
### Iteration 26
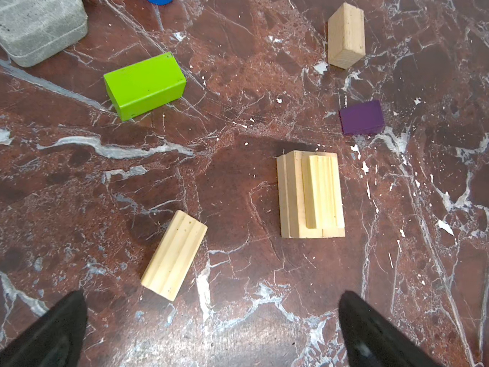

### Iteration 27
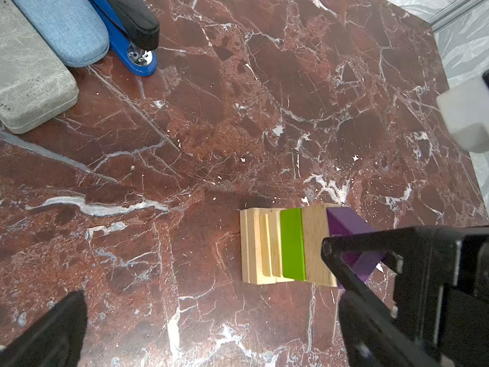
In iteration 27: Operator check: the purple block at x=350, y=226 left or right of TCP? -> right
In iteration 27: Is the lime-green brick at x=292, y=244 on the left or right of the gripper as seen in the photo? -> right
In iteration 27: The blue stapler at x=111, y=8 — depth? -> 25.2 centimetres
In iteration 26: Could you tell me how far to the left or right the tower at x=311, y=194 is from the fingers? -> 8.7 centimetres right
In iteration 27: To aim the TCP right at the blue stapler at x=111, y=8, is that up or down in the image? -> up
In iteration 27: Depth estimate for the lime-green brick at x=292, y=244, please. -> 23.5 centimetres
